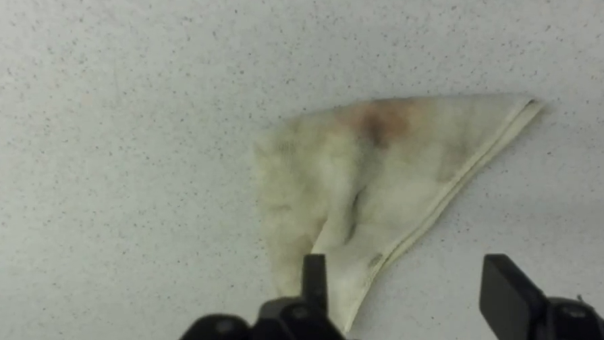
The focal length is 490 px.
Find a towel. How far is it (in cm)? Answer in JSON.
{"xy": [366, 165], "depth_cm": 37.1}
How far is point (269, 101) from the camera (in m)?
0.350
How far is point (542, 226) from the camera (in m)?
0.402
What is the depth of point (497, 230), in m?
0.403
